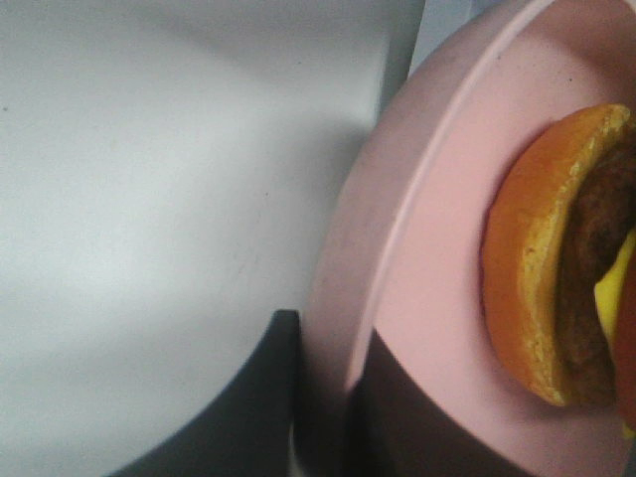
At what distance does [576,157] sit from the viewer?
0.462 feet

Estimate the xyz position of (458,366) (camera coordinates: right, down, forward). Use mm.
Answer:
(41, 43, 146)

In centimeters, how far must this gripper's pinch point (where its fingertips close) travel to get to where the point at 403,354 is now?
2.5

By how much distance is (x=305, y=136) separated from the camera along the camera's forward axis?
236 millimetres

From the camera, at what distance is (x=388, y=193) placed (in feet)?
0.281

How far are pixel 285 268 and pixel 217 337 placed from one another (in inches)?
1.75

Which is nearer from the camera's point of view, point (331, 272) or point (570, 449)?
point (331, 272)

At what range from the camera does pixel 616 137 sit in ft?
0.482

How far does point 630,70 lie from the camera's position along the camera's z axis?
146 millimetres

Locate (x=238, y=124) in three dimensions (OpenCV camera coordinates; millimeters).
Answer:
(-34, -41, 212)

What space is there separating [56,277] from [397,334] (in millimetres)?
118

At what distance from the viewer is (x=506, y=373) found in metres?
0.154

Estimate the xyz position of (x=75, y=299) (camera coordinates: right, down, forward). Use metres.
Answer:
(-0.085, 0.028, 0.175)

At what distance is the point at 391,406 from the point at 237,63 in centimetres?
16.7

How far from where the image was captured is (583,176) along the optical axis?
0.461 feet

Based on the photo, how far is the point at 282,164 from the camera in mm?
229

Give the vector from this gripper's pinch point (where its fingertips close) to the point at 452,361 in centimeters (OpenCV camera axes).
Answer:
(3.9, 1.0, 2.4)

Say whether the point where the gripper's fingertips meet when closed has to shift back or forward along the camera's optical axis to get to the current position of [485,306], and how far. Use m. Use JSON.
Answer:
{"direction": "forward", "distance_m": 0.030}

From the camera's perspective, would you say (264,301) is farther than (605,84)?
Yes

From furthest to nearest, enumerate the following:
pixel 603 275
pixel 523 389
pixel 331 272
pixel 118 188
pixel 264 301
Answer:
pixel 264 301
pixel 118 188
pixel 523 389
pixel 603 275
pixel 331 272

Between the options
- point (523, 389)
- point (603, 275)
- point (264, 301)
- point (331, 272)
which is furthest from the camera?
point (264, 301)

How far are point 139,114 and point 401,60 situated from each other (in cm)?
15.0

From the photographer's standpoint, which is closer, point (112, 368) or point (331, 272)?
point (331, 272)

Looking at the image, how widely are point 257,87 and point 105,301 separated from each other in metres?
0.107

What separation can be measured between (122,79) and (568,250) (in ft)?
0.512

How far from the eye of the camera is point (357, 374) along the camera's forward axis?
0.290ft

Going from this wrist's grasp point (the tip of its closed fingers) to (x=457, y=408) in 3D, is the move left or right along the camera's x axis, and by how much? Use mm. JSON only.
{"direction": "right", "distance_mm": 41}
